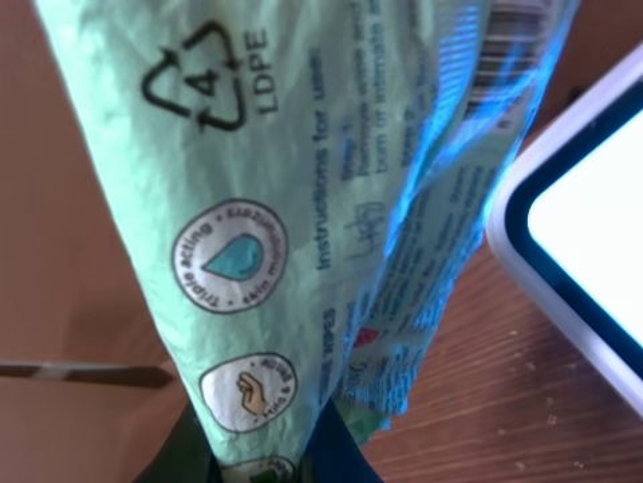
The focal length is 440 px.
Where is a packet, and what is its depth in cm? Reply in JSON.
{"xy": [303, 126], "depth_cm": 5.2}
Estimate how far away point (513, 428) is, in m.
0.208
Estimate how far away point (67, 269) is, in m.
0.359
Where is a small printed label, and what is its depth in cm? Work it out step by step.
Position in the image: (249, 387)
Endpoints: (210, 410), (293, 369)
Span in pixels = √((293 - 210)² + (410 - 369)²) = 93 px
Actual span ≈ 1.3 cm
Depth = focal length · actual span / span in pixels = 440 · 1.3 / 93 = 6.2 cm
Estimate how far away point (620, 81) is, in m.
0.116
